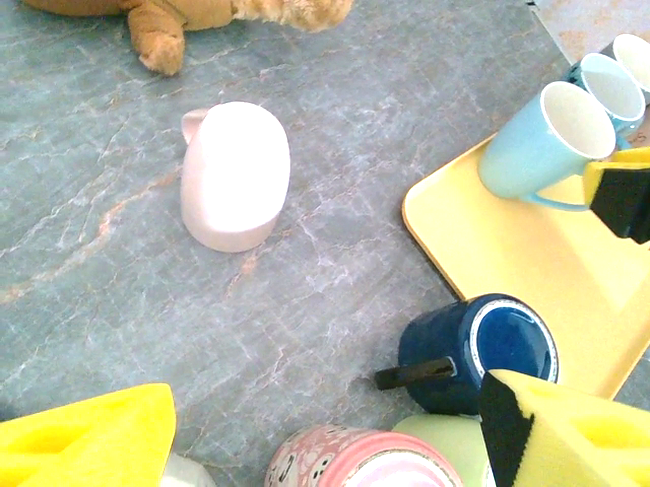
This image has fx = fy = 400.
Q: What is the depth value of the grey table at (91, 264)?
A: 29.2 cm
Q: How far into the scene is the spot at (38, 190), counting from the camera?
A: 30.1 cm
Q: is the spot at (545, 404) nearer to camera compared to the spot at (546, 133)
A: yes
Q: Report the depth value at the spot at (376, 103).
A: 43.9 cm
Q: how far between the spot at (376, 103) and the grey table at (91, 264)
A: 32.1 cm
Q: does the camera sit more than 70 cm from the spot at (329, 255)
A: no
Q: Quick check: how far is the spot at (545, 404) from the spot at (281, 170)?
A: 21.0 cm
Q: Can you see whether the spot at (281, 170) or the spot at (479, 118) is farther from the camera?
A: the spot at (479, 118)
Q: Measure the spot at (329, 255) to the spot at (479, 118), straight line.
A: 27.8 cm
